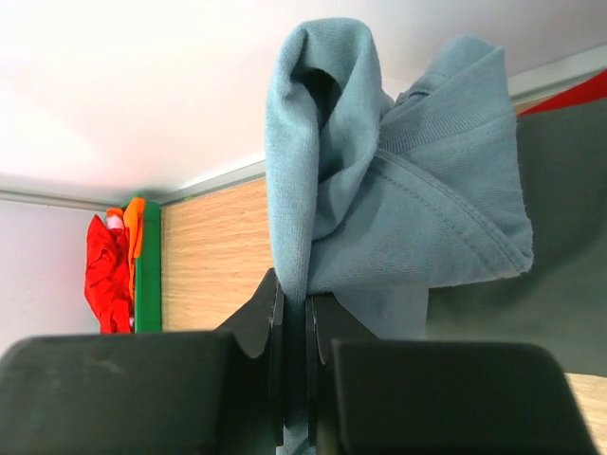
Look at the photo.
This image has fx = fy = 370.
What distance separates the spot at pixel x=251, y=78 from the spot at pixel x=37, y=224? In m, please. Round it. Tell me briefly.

0.83 m

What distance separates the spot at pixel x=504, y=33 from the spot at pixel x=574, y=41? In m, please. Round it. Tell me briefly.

0.06 m

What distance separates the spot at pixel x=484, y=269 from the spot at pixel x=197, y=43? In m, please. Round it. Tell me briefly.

0.30 m

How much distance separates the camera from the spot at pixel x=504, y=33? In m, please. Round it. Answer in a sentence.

I'd estimate 0.31 m.

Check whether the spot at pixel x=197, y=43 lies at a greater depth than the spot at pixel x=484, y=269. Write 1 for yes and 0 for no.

1

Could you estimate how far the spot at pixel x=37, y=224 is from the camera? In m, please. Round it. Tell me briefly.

Maybe 0.92 m.

